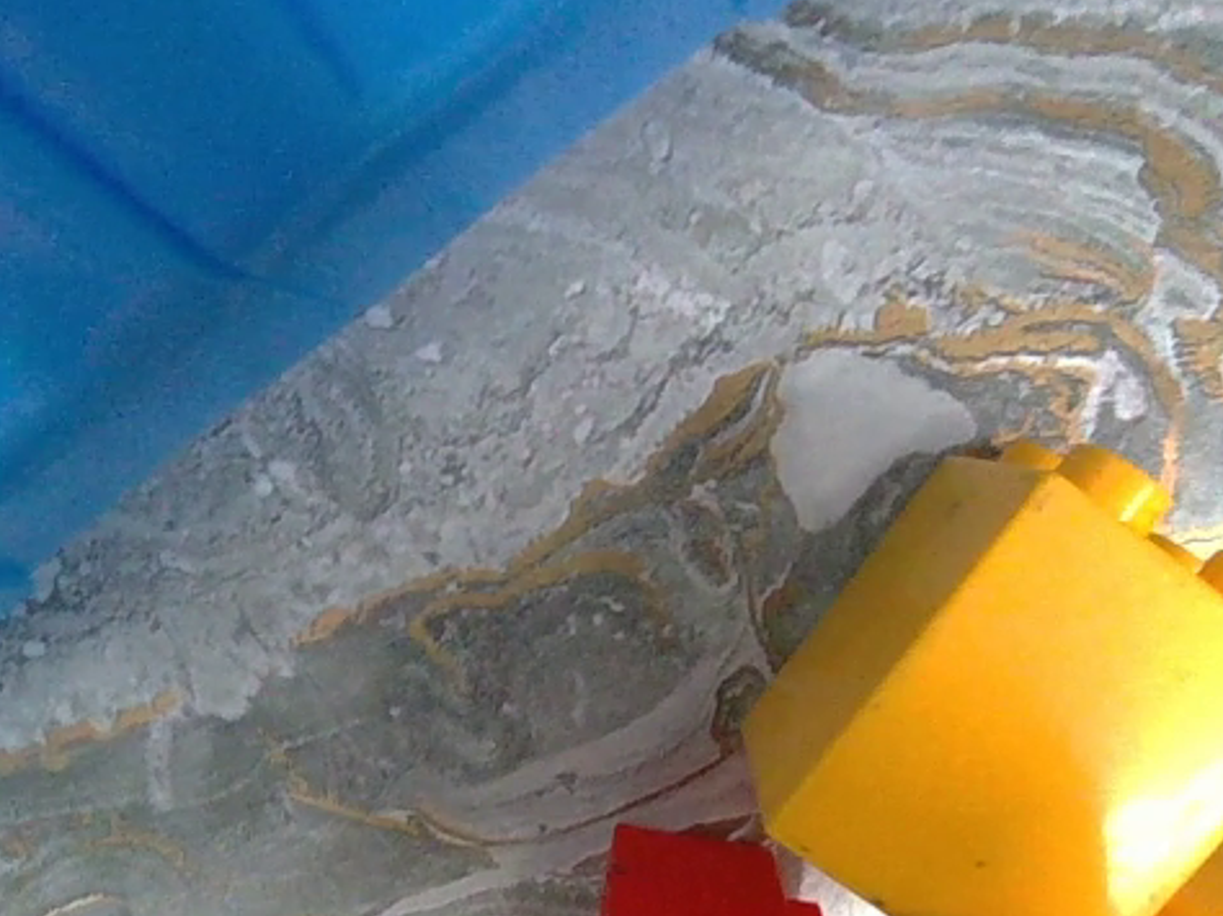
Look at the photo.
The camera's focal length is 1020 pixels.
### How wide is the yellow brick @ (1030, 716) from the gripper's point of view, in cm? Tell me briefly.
4.1 cm or so.

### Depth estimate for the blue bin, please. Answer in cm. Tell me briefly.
It's 5.3 cm away.

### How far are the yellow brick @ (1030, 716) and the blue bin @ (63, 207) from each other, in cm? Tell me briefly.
They're about 8.0 cm apart.

